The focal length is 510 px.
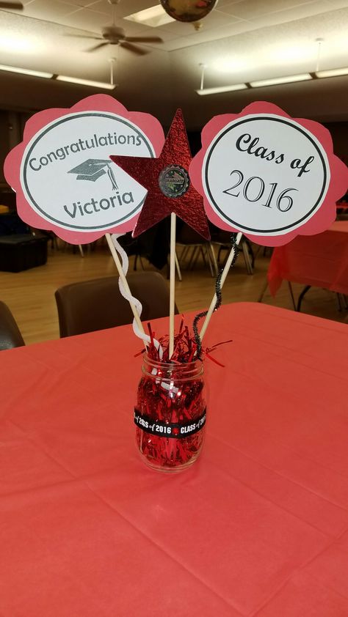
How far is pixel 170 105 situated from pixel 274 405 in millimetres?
11252

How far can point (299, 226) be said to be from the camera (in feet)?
2.59

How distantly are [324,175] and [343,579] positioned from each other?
553 millimetres

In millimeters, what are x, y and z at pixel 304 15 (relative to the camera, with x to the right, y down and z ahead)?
(1639, -3697, 6363)

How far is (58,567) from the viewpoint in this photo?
53 centimetres

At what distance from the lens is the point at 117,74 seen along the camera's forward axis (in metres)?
9.46

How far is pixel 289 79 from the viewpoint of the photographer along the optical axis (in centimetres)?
786

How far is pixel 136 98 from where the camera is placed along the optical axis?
10727 millimetres

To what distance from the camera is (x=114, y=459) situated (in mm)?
732

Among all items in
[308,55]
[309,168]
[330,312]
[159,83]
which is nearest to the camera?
[309,168]

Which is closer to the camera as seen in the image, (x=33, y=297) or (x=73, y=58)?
(x=33, y=297)

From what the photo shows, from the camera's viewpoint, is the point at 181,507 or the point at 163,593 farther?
the point at 181,507

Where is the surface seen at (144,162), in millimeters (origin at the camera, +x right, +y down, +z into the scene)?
(-43, -209, 724)

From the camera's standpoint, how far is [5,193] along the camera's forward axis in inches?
342

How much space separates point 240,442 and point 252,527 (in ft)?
0.65

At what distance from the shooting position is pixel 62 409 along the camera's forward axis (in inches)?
34.6

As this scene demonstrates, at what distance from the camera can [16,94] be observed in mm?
9617

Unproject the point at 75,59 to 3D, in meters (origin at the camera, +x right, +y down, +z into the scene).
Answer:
(-1.70, -4.29, 8.72)

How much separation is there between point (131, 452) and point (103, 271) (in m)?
5.60

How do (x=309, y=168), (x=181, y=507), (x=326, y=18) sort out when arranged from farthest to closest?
(x=326, y=18) → (x=309, y=168) → (x=181, y=507)

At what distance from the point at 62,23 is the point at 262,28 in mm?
2790

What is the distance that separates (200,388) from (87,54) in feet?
30.2
